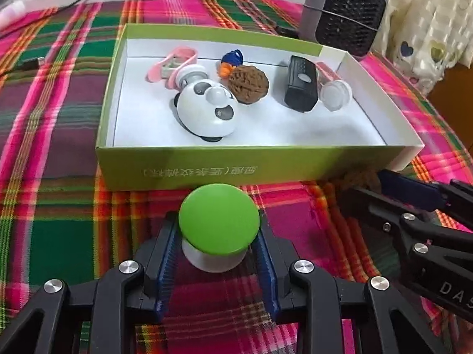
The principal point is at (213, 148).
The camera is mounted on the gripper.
What translation vector, in inches, points from the camera to the brown wrinkled walnut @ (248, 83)? Axes: x right, y forward, z up.
=> (1.0, 7.3, 2.1)
Give the 3D coordinates of the white panda-faced toy relative to the camera origin, in inches, with the axis convention x right, y forward, z up.
=> (-0.2, 6.4, 1.1)
